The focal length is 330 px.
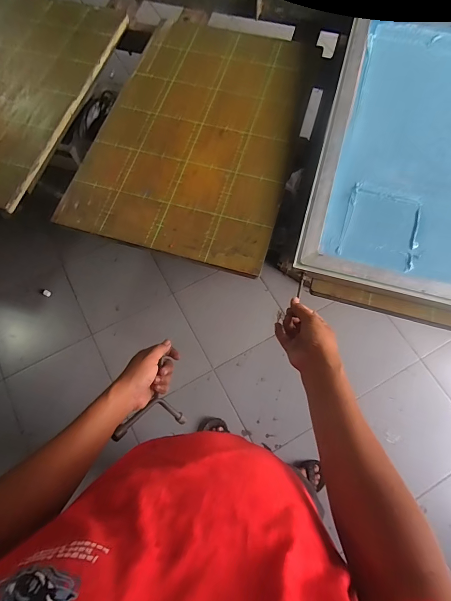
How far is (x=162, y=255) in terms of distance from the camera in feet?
4.988

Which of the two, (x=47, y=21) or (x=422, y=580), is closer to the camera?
(x=422, y=580)

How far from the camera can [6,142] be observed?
67.4 centimetres

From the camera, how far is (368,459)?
13.78 inches

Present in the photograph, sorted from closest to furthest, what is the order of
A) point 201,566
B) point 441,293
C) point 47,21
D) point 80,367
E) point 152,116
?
point 201,566, point 441,293, point 152,116, point 47,21, point 80,367

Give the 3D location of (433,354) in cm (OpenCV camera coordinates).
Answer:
(94.3, 24.6, 150.1)

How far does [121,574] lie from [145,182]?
1.937 feet

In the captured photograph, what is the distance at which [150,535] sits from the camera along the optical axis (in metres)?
0.242

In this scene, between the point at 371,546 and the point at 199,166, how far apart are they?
62.2cm

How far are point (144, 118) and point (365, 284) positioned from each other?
21.44 inches

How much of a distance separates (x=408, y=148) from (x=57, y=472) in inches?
30.74

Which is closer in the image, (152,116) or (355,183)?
(355,183)

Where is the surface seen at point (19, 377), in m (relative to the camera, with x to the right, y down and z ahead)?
(-0.903, 0.337, 1.452)

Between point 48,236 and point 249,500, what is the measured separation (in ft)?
5.560

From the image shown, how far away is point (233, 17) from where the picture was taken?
2.557ft

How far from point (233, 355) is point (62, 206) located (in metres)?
0.981

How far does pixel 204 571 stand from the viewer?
0.221 metres

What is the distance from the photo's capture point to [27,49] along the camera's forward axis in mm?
749

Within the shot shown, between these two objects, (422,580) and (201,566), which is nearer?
(201,566)

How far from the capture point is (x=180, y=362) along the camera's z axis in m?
1.434

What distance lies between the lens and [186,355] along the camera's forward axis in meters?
1.469

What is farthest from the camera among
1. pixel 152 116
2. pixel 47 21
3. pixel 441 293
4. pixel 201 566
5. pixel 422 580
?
pixel 47 21

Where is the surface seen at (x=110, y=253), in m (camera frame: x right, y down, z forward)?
(-0.553, -0.228, 1.595)
